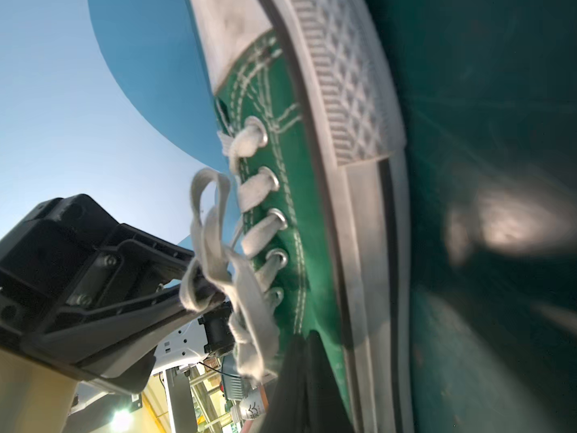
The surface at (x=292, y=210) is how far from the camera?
8.9 centimetres
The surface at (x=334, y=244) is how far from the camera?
7.8 centimetres
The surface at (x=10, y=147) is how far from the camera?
62.0 centimetres
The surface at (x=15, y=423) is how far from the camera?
13.8 centimetres
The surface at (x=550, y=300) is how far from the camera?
5.3 centimetres
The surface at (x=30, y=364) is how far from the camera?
14.2 centimetres
